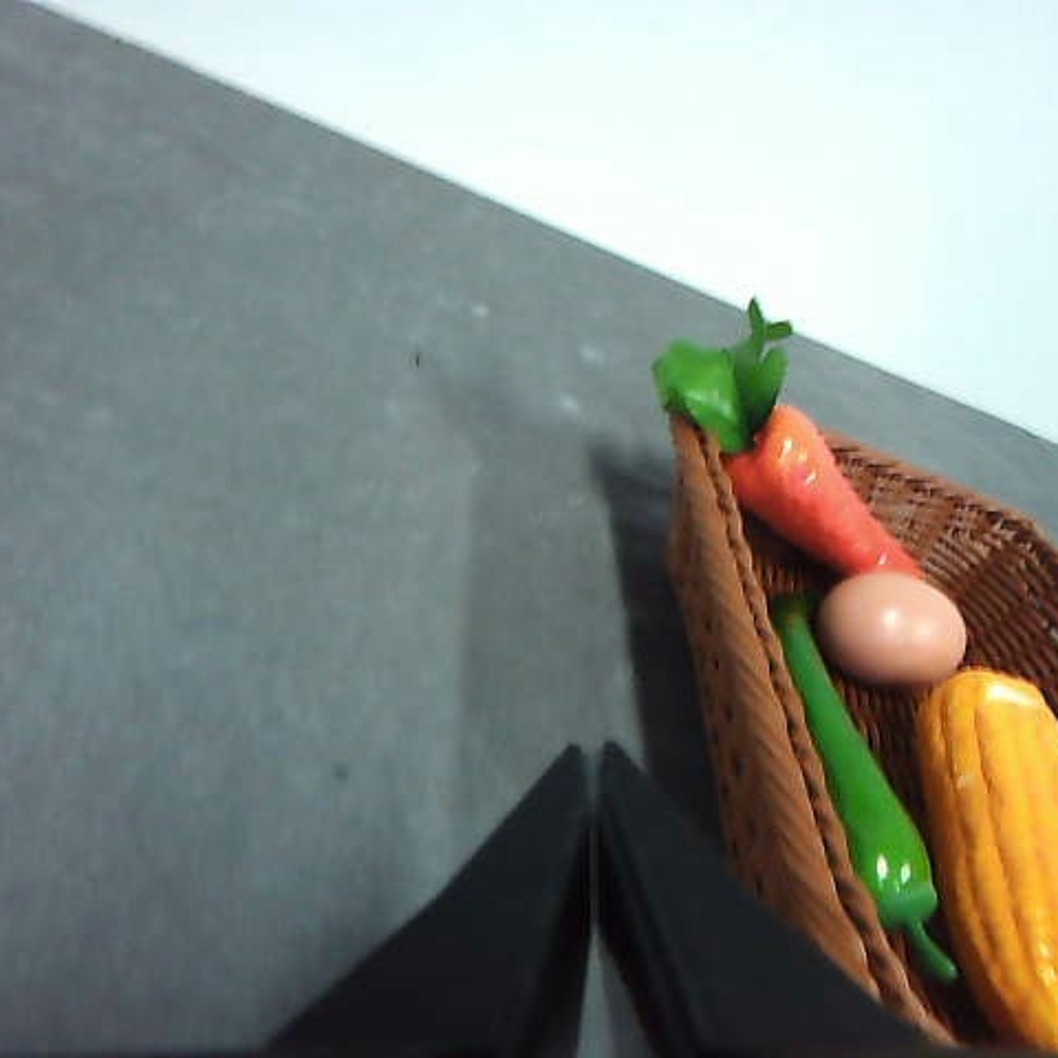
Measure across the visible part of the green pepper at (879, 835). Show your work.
Actual size ≈ 13.0 cm
Edge pixels: (774, 613), (948, 981)
Apparent size = √((948 − 774)² + (981 − 613)²) = 407 px
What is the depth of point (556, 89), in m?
0.683
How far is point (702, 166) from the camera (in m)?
0.719
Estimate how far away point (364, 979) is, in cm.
7.5
